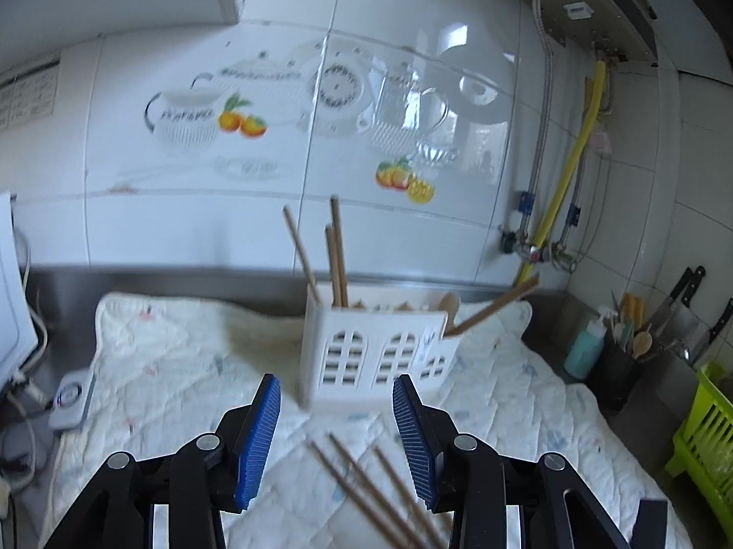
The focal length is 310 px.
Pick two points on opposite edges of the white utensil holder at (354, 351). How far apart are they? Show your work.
Real size ≈ 14.9 cm
Edges: (376, 408), (384, 287)
Size in pixels = √((384 − 376)² + (408 − 287)²) = 121 px
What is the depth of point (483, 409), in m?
0.40
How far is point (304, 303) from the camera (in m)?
0.46
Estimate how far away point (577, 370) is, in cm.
50.2
